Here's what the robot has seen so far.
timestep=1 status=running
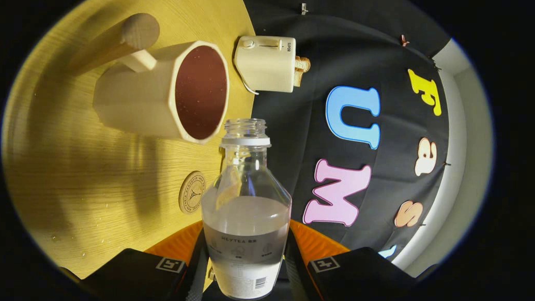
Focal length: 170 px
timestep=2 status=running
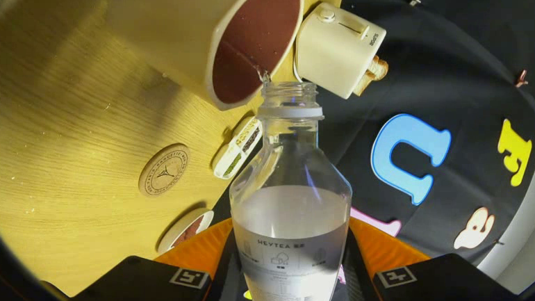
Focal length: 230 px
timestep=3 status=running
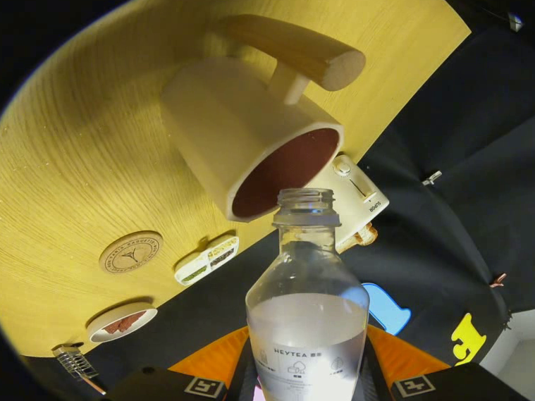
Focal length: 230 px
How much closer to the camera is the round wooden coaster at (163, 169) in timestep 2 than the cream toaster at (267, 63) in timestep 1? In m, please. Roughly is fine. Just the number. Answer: 0.10
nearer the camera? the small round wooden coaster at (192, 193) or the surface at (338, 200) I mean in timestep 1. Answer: small round wooden coaster at (192, 193)
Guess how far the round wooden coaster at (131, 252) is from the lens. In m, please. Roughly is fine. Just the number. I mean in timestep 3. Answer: 0.23
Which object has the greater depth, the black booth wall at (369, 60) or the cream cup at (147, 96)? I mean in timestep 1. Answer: black booth wall
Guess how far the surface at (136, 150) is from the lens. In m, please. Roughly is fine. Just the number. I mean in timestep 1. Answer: 0.15
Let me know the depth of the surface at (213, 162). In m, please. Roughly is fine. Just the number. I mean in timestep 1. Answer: 0.34
